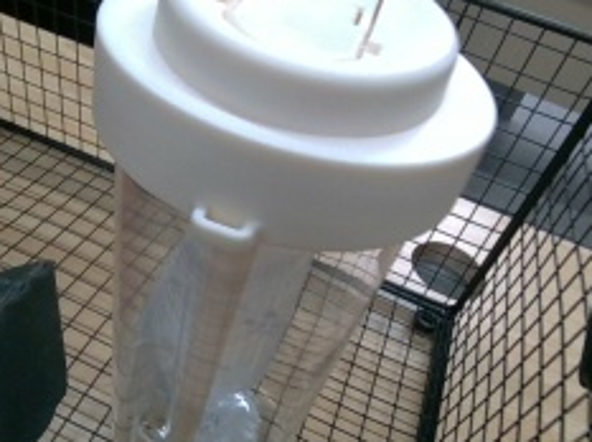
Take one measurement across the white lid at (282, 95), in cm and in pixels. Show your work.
True size ~ 8.0 cm
Endpoints: (97, 95), (489, 95)
Size in pixels = 489 - 97 = 392 px
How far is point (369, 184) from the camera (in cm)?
9.2
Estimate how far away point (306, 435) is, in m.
0.245
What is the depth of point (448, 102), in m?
0.110
